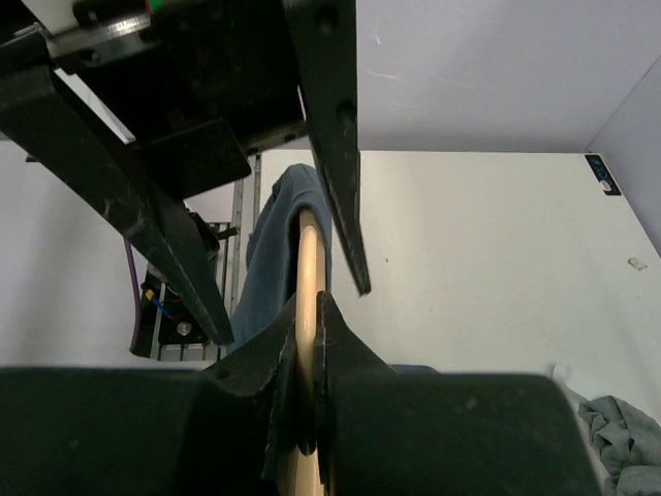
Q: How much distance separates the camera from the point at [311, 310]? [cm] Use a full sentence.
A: From the lens, the point at [311, 310] is about 11.9 centimeters away.
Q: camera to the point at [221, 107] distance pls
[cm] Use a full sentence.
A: The distance between the lens and the point at [221, 107] is 16.1 centimeters.
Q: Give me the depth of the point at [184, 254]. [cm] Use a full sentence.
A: The distance from the camera to the point at [184, 254] is 16.8 centimeters.
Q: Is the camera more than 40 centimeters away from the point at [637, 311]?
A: Yes
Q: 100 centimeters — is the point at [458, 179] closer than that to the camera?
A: Yes
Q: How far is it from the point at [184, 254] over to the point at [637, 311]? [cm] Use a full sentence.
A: A straight line from the point at [184, 254] to the point at [637, 311] would be 73.4 centimeters long.
